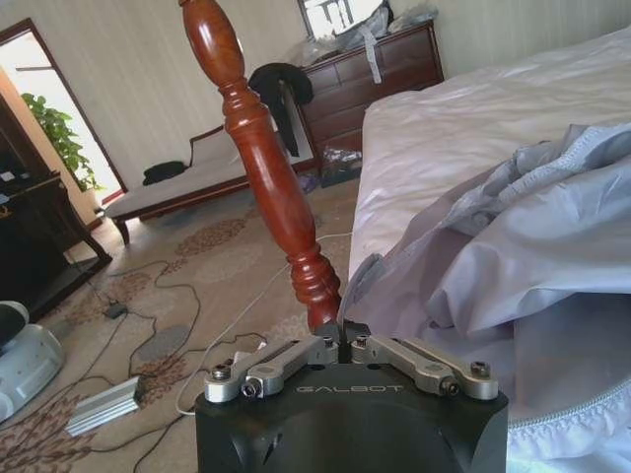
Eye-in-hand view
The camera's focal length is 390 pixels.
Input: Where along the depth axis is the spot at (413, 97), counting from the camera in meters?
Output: Approximately 1.57 m.
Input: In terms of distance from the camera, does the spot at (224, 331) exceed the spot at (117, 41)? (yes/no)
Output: No.
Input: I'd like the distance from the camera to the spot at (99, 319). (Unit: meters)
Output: Approximately 2.25 m.
